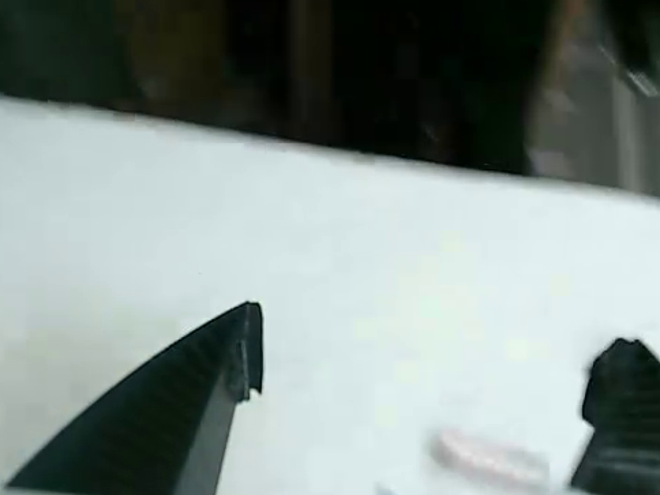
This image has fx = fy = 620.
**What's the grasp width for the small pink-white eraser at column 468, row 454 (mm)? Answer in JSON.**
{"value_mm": 19}

